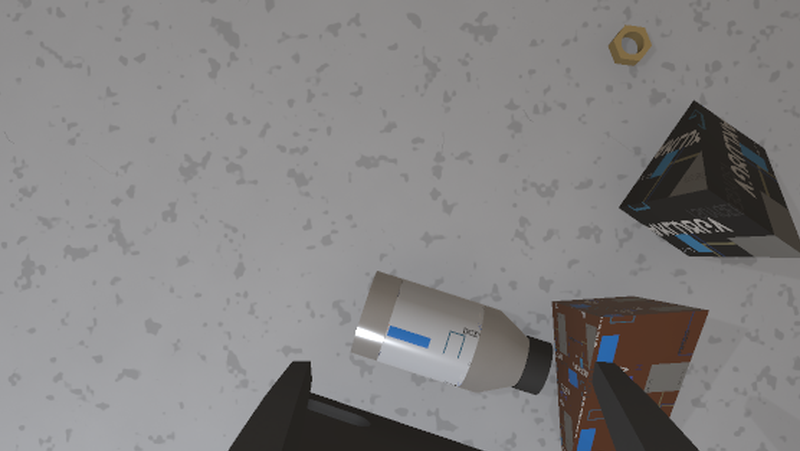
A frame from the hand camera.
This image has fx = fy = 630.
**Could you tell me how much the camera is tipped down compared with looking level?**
87 degrees

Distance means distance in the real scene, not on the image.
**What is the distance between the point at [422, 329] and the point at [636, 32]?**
0.210 metres

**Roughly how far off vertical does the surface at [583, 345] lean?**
0 degrees

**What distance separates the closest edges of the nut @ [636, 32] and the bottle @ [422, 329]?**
0.160 metres

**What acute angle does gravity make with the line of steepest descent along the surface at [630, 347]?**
50 degrees

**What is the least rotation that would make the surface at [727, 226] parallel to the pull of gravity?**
0 degrees

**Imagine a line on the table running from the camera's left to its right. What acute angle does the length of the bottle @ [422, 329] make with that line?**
18 degrees

